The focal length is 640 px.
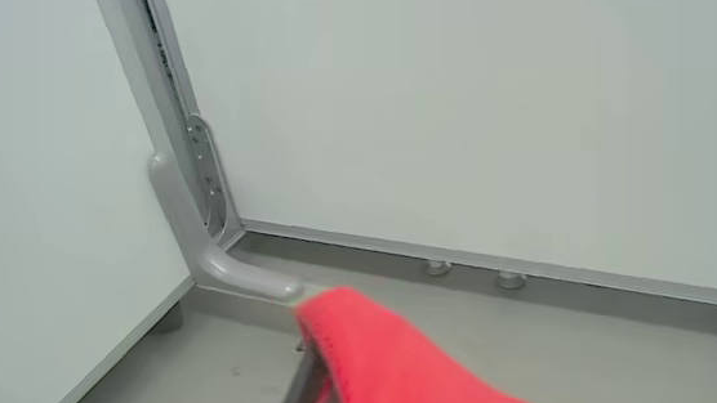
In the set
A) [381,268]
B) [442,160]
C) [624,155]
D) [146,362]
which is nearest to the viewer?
[624,155]

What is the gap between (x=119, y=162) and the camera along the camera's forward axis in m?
0.679

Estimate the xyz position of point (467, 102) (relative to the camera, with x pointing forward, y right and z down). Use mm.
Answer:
(661, 110, -98)

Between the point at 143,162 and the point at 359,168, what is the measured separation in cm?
24.8

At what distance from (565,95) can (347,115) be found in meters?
0.238

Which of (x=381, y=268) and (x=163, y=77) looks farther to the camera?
(x=381, y=268)

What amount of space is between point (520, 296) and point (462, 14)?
1.186 feet

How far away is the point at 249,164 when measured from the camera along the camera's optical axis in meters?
0.840

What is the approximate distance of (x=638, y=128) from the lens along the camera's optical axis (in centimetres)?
59.9

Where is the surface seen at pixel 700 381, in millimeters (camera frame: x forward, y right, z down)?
(644, 354, 187)

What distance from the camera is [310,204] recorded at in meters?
0.831

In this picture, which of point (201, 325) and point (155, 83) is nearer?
point (155, 83)

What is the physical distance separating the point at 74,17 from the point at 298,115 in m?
0.260

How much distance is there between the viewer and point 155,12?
2.403ft

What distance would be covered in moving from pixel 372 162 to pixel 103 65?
0.308 meters

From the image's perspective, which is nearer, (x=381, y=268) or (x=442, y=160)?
(x=442, y=160)

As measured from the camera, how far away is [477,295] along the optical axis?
81.1 cm

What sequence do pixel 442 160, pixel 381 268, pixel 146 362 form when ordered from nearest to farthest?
pixel 442 160
pixel 146 362
pixel 381 268

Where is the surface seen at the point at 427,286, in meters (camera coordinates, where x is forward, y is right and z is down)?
(0.841, 0.093, 0.115)

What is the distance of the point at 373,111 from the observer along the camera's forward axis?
0.714 meters

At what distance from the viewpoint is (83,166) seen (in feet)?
2.102

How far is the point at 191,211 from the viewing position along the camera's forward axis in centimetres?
75.6

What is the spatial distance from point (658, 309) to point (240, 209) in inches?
21.77
